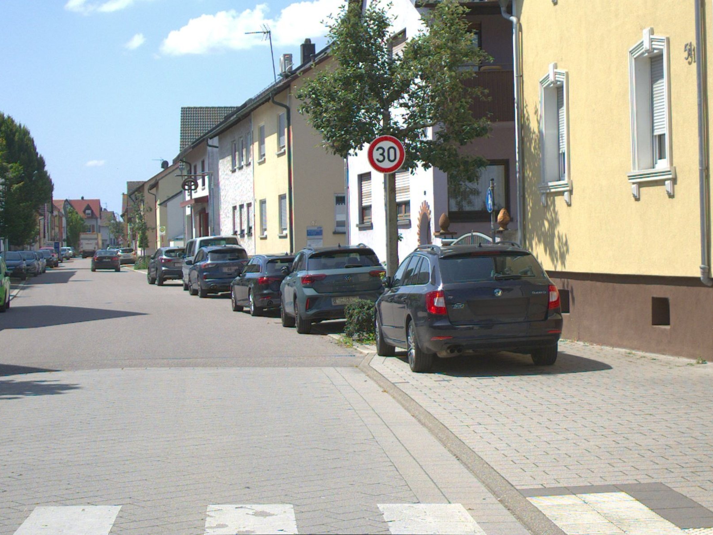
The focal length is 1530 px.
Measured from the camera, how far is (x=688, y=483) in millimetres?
9679

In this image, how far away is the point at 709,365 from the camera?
58.1 feet

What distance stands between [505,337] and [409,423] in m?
3.87

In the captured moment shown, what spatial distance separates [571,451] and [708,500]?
7.47 ft

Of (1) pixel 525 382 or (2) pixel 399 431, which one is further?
(1) pixel 525 382

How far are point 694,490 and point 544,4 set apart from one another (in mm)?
15339

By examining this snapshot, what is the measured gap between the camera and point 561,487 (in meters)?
9.71

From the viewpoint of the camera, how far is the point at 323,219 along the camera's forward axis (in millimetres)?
48968

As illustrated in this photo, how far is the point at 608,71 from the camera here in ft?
69.1

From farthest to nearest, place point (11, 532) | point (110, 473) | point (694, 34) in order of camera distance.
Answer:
1. point (694, 34)
2. point (110, 473)
3. point (11, 532)

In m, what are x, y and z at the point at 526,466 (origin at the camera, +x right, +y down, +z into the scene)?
(1.19, 1.38, 10.72)

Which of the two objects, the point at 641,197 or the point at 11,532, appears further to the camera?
the point at 641,197

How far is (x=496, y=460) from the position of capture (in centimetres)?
1095

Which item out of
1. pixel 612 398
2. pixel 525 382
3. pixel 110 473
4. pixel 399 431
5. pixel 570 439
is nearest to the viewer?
pixel 110 473

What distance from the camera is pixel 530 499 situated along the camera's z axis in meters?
9.37

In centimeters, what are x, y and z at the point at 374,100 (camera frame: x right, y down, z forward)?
(29, -268, 2471)

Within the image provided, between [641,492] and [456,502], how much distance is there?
1142mm

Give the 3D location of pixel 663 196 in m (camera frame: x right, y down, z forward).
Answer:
(3.85, -0.88, 19.23)

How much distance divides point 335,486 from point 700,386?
22.3 feet

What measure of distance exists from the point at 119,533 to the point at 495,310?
9599 millimetres

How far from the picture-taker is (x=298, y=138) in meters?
50.0

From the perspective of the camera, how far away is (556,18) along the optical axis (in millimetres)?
23128

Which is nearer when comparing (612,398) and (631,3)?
(612,398)
